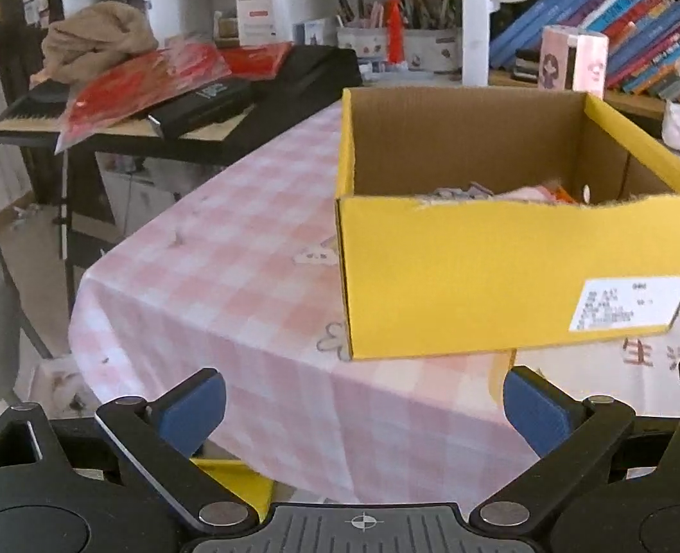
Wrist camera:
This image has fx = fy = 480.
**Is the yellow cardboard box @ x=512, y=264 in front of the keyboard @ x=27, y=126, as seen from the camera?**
yes

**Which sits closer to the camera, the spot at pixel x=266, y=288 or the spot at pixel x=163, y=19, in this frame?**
I'd say the spot at pixel x=266, y=288.

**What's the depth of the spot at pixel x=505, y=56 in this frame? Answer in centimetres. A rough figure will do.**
72 centimetres.

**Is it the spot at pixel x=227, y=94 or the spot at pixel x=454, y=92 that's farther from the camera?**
The spot at pixel x=227, y=94, it's more distant.

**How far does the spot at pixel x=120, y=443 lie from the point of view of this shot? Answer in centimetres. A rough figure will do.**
I'd say 8 centimetres.

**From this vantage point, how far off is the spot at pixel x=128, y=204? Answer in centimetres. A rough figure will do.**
The depth is 138 centimetres.

